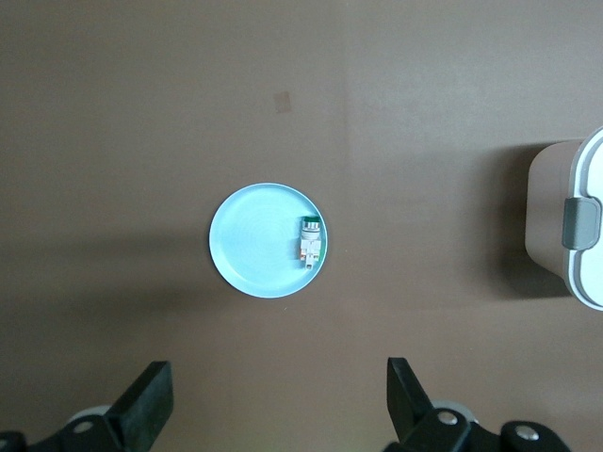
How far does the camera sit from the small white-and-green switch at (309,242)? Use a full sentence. The estimated depth of the small white-and-green switch at (309,242) from the camera is 55.5 centimetres.
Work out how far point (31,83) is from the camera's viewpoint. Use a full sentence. The range from the camera to point (31,83) is 53.7 centimetres.
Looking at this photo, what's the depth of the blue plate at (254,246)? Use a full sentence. The distance from the camera to the blue plate at (254,246) is 58.7 centimetres.
